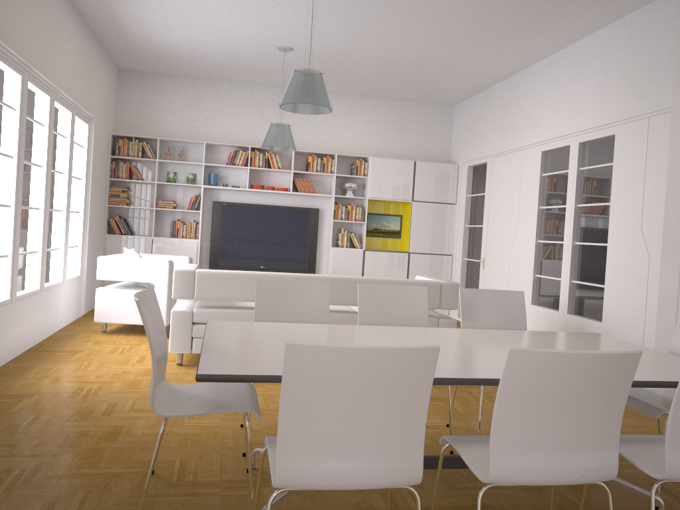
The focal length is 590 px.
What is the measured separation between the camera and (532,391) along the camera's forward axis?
1888 mm

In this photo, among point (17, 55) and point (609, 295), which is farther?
point (609, 295)

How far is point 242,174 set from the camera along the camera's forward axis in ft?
30.1

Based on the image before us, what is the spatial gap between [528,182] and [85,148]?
18.0 ft

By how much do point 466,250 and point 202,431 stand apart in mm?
6411

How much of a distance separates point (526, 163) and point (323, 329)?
5078 mm

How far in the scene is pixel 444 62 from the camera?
24.6 feet

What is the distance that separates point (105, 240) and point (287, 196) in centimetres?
277

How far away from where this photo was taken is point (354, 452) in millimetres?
1808

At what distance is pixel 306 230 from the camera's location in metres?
9.33

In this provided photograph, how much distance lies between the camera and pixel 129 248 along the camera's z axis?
8620 millimetres

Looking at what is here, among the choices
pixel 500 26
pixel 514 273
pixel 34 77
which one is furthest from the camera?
pixel 514 273

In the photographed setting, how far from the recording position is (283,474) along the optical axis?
1.79 metres

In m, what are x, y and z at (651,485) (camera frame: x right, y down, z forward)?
(1.67, 1.30, 3.16)

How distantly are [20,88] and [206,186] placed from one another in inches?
159

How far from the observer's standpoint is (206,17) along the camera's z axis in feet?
21.0

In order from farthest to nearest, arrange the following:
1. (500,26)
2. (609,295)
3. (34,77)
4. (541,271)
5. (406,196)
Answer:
(406,196)
(541,271)
(500,26)
(609,295)
(34,77)

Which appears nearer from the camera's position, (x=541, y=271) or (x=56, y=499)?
(x=56, y=499)

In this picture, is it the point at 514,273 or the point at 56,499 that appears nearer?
the point at 56,499

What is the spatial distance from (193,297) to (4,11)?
263cm

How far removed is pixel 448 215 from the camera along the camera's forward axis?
31.3 ft

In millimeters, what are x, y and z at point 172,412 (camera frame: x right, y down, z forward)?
(-700, 710, 2459)

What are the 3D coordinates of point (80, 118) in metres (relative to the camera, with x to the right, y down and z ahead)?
(-3.01, -1.44, 6.82)
